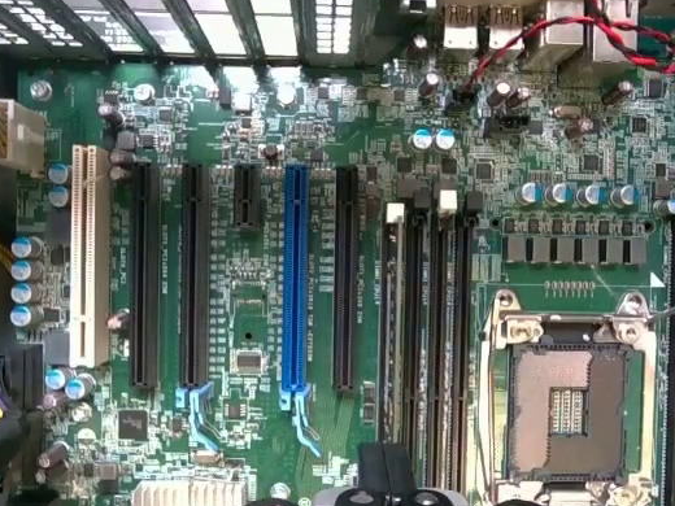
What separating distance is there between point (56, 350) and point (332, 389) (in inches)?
4.48

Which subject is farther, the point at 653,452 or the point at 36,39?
the point at 653,452

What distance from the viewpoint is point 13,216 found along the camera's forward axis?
211mm

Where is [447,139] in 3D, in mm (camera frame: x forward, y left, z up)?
(207, -44, 46)

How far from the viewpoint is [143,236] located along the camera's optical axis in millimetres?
206

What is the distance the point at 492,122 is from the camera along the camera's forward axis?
8.15 inches

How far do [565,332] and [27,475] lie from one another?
22.8 cm

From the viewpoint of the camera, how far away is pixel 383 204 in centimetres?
21.4

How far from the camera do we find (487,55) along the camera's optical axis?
207 millimetres

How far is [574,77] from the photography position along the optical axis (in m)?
0.21

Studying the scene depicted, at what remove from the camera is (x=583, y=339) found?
0.21 metres

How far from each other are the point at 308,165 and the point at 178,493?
14.5cm

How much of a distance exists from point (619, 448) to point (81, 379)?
0.23 metres

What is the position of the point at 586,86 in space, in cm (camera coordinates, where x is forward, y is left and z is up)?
(21.6, -10.5, 7.1)

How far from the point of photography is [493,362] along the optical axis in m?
0.21
